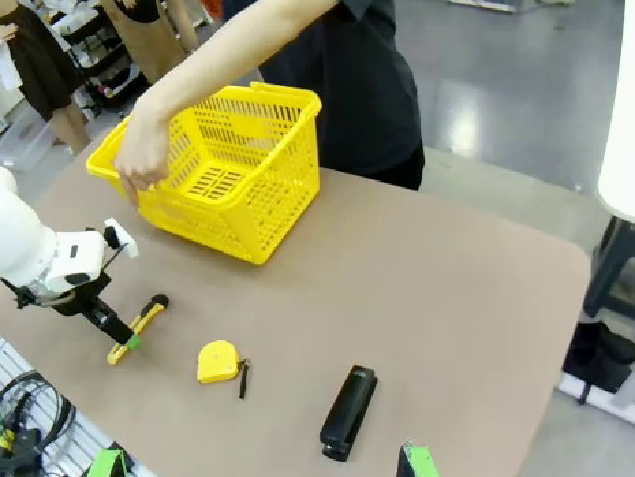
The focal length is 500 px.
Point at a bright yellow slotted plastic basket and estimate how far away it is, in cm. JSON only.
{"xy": [231, 213], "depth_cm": 66.2}
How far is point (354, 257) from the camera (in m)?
0.755
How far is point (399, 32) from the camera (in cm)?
277.7
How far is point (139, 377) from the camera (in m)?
0.760
